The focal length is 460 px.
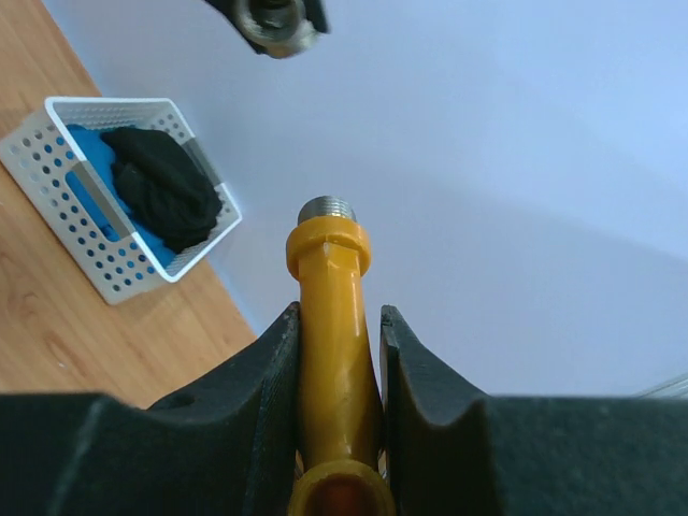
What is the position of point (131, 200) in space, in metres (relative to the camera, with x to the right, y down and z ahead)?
(-0.248, -0.068, 0.551)

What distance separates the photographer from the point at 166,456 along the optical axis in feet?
0.16

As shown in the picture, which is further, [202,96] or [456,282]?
[456,282]

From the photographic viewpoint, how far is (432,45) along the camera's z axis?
66.9 cm

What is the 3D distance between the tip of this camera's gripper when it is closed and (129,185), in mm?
481

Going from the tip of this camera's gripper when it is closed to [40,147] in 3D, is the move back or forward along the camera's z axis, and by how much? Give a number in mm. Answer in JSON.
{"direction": "forward", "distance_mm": 303}

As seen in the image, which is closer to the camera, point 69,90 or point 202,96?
point 69,90

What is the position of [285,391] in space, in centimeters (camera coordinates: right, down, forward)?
(-1.2, 2.8, 9.9)

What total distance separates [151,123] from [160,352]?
351mm

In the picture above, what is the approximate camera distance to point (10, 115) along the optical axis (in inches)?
19.94

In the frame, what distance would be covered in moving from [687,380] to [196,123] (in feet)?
3.07

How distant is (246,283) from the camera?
2.591 feet

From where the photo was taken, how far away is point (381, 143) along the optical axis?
2.346 feet

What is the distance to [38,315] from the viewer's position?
0.42 m

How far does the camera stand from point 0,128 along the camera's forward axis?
1.592 ft

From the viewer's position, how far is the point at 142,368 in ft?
1.69

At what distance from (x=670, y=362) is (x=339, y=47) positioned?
775mm

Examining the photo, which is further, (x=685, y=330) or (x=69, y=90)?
(x=685, y=330)

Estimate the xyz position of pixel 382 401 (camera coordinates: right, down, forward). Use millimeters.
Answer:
(10, 36, 117)

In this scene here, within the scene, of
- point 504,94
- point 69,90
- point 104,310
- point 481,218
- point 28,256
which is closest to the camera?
point 28,256

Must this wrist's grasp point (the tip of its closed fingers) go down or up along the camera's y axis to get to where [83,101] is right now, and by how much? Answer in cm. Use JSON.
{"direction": "up", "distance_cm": 18.1}

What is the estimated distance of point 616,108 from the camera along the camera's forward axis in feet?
2.21

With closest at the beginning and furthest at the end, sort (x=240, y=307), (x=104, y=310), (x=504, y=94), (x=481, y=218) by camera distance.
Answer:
(x=104, y=310), (x=504, y=94), (x=481, y=218), (x=240, y=307)

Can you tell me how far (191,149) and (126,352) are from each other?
0.34 metres

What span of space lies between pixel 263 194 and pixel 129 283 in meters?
0.30

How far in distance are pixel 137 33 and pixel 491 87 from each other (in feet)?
1.75

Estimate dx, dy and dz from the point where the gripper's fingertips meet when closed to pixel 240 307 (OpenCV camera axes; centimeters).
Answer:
(-17.6, 6.6, 64.8)
